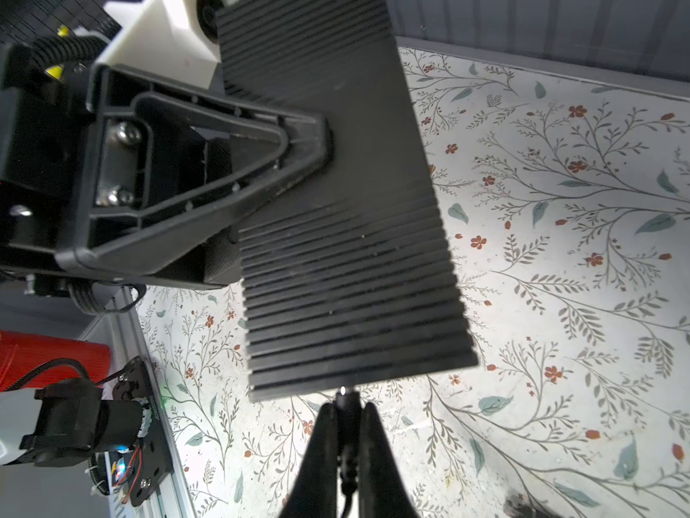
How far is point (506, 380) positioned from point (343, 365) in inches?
10.49

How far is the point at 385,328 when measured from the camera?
8.0 centimetres

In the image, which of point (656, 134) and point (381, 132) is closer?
point (381, 132)

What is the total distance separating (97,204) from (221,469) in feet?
1.323

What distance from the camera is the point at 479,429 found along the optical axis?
27.6 centimetres

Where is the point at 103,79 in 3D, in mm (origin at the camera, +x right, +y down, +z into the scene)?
(-80, -56, 96)

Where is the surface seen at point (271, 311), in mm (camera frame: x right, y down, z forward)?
(-22, 15, 89)

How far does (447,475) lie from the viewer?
275 mm

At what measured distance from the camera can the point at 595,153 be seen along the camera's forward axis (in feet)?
1.045

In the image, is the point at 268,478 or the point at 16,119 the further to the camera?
the point at 268,478

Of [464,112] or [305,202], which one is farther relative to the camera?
[464,112]

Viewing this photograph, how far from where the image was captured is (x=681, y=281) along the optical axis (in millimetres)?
250

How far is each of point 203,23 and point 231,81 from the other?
0.060 meters

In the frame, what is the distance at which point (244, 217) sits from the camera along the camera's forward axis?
0.320 ft

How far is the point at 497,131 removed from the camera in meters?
0.383

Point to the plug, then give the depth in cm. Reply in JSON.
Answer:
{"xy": [343, 398], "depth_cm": 9.0}

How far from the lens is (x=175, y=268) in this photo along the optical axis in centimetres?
12.1

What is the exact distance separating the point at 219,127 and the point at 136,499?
1.723ft
